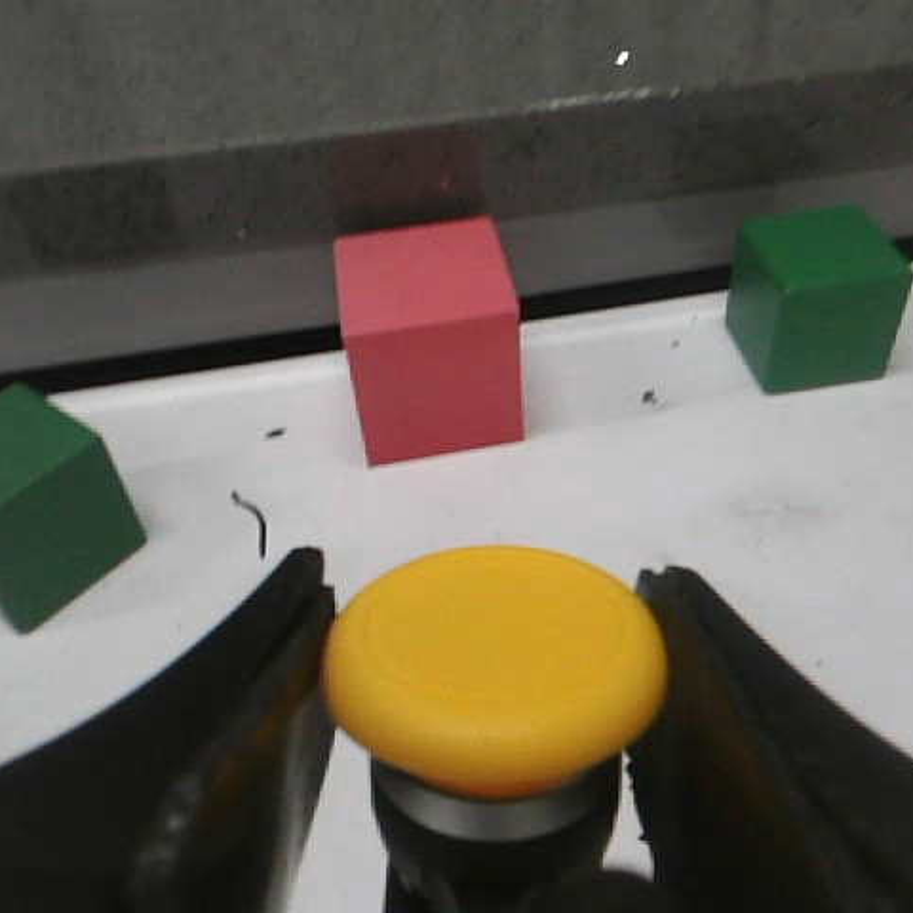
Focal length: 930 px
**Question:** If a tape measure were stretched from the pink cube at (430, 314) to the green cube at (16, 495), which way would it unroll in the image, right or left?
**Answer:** left

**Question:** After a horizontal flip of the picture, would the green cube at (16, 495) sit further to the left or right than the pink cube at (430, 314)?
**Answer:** right

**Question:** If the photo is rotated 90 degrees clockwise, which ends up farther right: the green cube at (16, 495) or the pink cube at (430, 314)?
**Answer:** the pink cube

